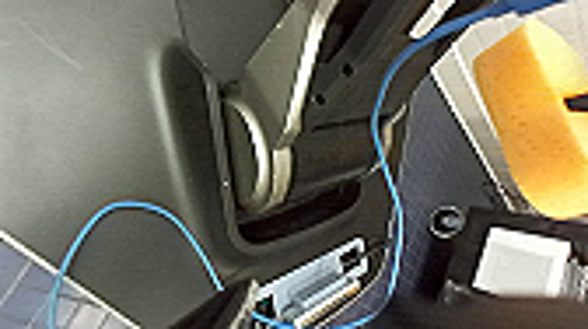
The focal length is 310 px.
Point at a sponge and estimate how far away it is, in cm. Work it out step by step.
Location: (530, 71)
Endpoints: (515, 33), (581, 210)
Size in the image = √((581 - 515)² + (210 - 33)²) = 189 px
Physical size ≈ 19.2 cm
Distance from the camera = focal length · physical size / size in the image = 310 · 19.2 / 189 = 31.5 cm
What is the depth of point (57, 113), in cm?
24.9
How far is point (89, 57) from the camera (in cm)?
26.4
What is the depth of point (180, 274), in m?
0.304
